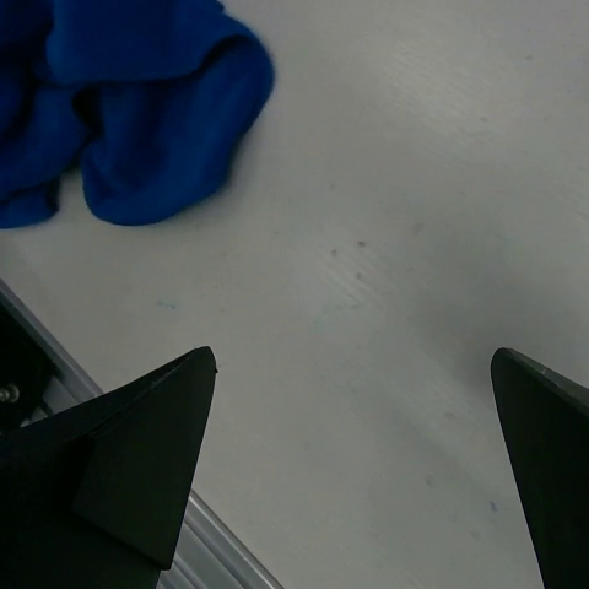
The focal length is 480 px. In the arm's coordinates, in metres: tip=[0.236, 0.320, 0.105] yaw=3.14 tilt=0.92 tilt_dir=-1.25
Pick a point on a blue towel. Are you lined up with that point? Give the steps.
Blue towel: pixel (114, 98)
Where the gripper would land if lowered straight down: (425, 336)
Error right in the picture ≈ -0.166 m
Error up in the picture ≈ 0.127 m
Picture right, in the arm's axes = (cos(yaw), sin(yaw)) = (cos(3.14), sin(3.14)) = (-1.000, 0.002)
Picture up, in the arm's axes = (-sin(yaw), cos(yaw)) = (-0.002, -1.000)
Move = error right × picture right + error up × picture up = -0.166 × (-1.000, 0.002) + 0.127 × (-0.002, -1.000) = (0.166, -0.127) m
Goal = tip + move = (0.236, 0.320) + (0.166, -0.127) = (0.402, 0.193) m
Length of the move = √(0.166² + (-0.127)²) = 0.209 m
Lined up (within 0.02 m)? 0.209 ≥ 0.02, so no
